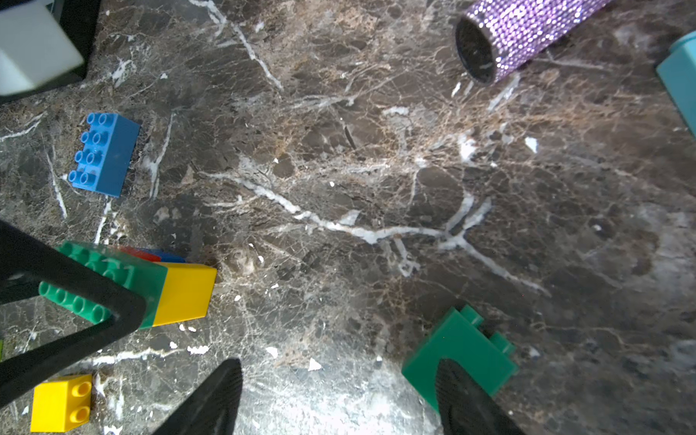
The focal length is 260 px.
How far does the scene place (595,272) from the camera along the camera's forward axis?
0.410 ft

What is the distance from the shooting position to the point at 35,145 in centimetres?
27.0

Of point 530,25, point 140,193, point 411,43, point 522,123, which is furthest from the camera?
point 140,193

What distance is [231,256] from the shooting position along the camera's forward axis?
179 millimetres

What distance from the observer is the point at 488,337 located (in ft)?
0.430

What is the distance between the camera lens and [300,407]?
0.148 meters

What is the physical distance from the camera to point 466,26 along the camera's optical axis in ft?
0.450

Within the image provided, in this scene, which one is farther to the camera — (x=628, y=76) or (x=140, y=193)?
(x=140, y=193)

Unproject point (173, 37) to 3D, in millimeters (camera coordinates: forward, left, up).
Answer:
(236, 163, 156)

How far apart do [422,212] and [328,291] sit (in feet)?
0.229

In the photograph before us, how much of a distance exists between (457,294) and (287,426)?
12.1 centimetres

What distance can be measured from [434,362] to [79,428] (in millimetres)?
273

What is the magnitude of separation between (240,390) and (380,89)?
16.8 centimetres

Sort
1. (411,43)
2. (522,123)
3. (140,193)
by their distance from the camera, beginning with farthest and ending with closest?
1. (140,193)
2. (411,43)
3. (522,123)

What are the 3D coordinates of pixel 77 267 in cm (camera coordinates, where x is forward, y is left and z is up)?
(9.2, 10.1, -1.8)

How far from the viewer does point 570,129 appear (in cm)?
13.8

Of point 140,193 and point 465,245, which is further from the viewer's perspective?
point 140,193

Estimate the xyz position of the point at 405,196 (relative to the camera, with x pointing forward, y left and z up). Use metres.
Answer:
(0.154, -0.033, 0.011)

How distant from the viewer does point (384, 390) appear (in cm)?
13.9

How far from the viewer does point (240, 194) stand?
0.610 ft

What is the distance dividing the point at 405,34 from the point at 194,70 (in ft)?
0.585
